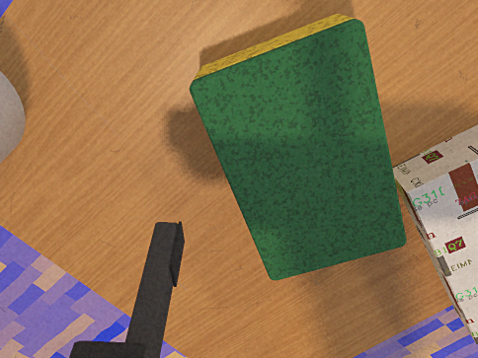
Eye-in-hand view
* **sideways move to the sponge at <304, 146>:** Left: 0.01 meters
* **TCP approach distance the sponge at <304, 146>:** 0.05 meters
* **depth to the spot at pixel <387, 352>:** 0.28 meters
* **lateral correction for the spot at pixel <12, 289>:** Left
